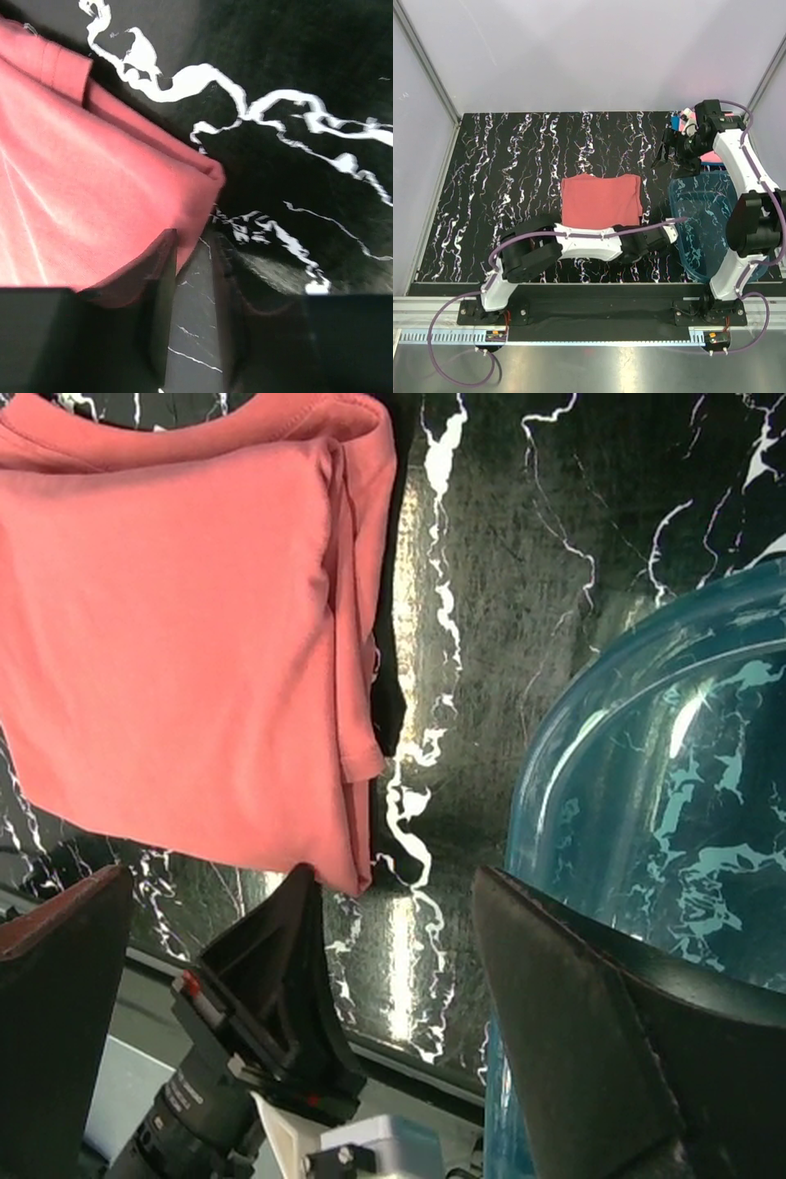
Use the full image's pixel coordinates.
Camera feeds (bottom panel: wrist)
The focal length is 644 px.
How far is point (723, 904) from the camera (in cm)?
26.9
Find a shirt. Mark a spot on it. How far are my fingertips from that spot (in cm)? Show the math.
Where the fingertips would meet: pixel (300, 877), depth ≈ 14.9 cm
Shirt: pixel (172, 639), depth ≈ 31.1 cm
Forward = object depth − fingertip depth = 31.1 − 14.9 = 16.2 cm
Right of the fingertips ≈ -6.4 cm
Down from the fingertips ≈ -9.4 cm
Straight-line distance = √(forward² + right² + down²) = √(16.2² + (-6.4)² + (-9.4)²) = 19.8 cm
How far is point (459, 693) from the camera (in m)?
0.283
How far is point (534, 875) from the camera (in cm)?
21.3
